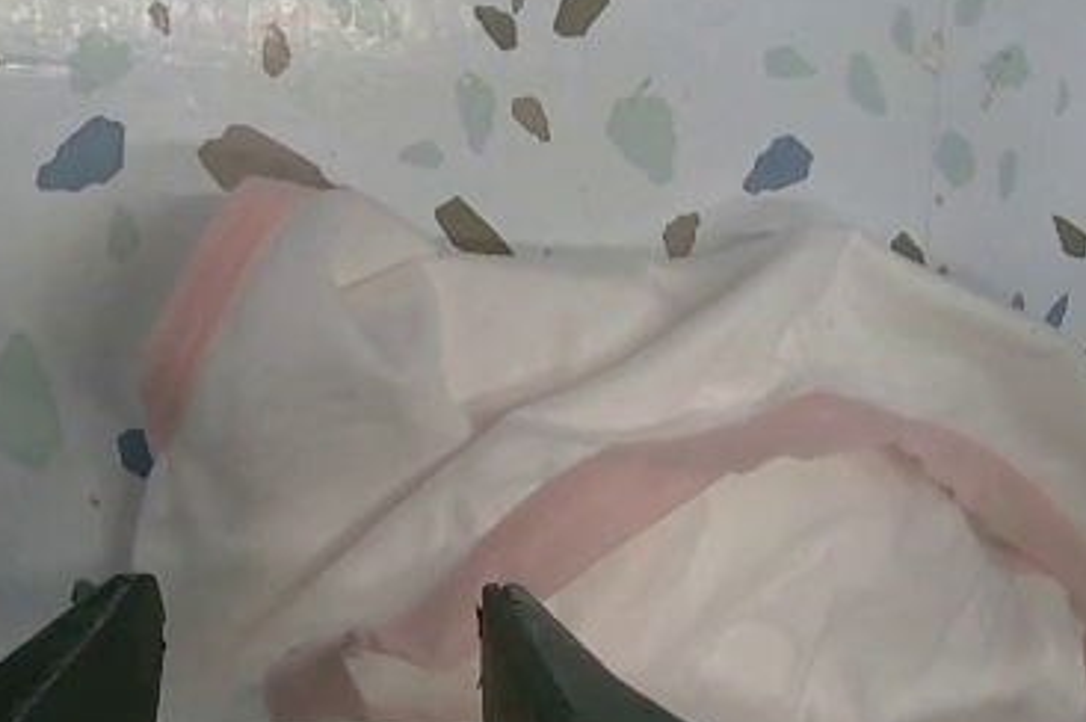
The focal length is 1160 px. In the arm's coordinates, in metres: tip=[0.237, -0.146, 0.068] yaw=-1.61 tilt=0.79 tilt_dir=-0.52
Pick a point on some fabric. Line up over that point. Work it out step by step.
Fabric: at (827, 495)
Where the gripper would land: (219, 530)
Gap right in the picture ≈ 0.139 m
Gap up in the picture ≈ -0.009 m, after correcting for the viewing angle (in raw pixels, the point is above the landing spot)
Picture right, in the arm's axes = (cos(yaw), sin(yaw)) = (cos(-1.61), sin(-1.61)) = (-0.039, -0.999)
Picture up, in the arm's axes = (-sin(yaw), cos(yaw)) = (0.999, -0.039)
Move = gap right · picture right + gap up · picture up = 0.139 · (-0.039, -0.999) + (-0.009) · (0.999, -0.039) = (-0.014, -0.139) m
Goal = tip + move = (0.237, -0.146) + (-0.014, -0.139) = (0.223, -0.285) m
Distance to move = √((-0.014)² + (-0.139)²) = 0.140 m
Already lined up (within 0.02 m)? 0.140 ≥ 0.02, so no
